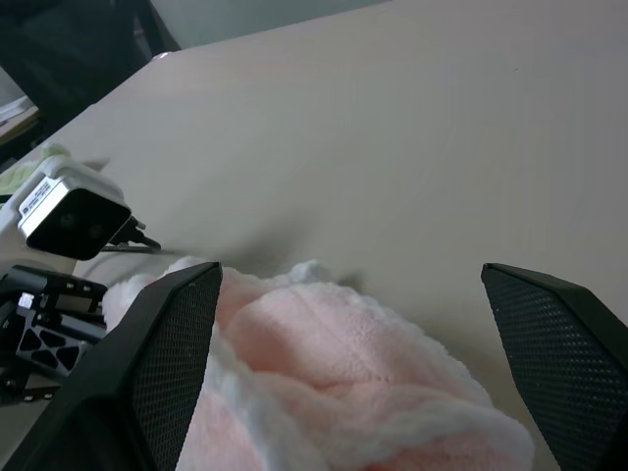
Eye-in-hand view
the point at column 53, row 257 range from camera: 21 cm.
measured depth of the point at column 95, row 237: 21 cm.
the point at column 103, row 192 depth from viewpoint: 20 cm.
far object the point at column 49, row 381 vs the point at column 563, row 399: The point at column 49, row 381.
depth reading for the point at column 562, row 455: 7 cm.
depth to the point at column 547, row 348: 8 cm.
dist the point at column 95, row 237 to the point at column 562, row 455: 22 cm.
